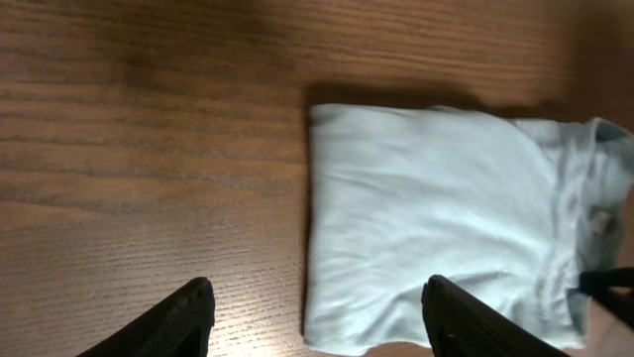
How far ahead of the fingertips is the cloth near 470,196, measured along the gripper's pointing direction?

Close to 6.0 in.

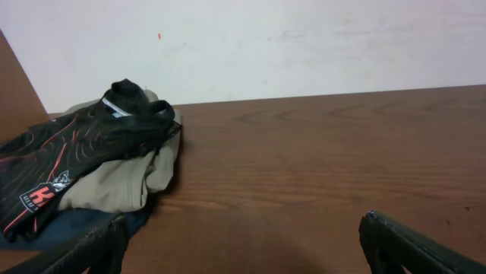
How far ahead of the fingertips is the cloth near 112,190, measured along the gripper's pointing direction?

Close to 5.9 in.

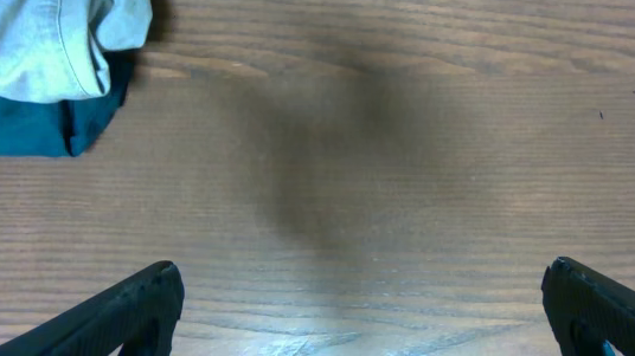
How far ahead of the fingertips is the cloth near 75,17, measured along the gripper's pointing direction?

Close to 6.6 in.

